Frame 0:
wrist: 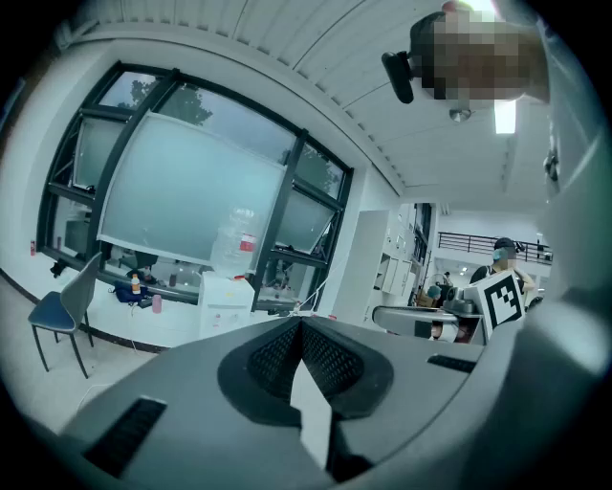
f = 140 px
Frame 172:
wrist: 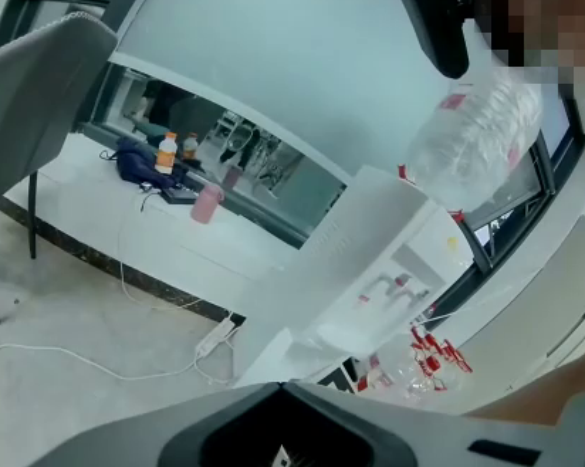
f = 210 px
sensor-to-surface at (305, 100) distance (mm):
874
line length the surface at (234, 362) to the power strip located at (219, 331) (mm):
146
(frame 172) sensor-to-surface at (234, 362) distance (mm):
717
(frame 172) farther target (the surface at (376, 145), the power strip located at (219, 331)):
surface at (376, 145)
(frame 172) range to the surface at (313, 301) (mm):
506
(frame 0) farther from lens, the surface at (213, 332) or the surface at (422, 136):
surface at (422, 136)
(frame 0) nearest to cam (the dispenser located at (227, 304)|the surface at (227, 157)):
dispenser located at (227, 304)
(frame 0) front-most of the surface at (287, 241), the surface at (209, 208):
surface at (209, 208)
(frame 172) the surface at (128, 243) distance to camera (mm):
690
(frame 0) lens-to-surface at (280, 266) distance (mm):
1777
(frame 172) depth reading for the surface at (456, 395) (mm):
936
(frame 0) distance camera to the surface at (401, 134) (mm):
1317
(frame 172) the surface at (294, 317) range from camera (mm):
537
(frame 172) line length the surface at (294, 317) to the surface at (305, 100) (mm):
861
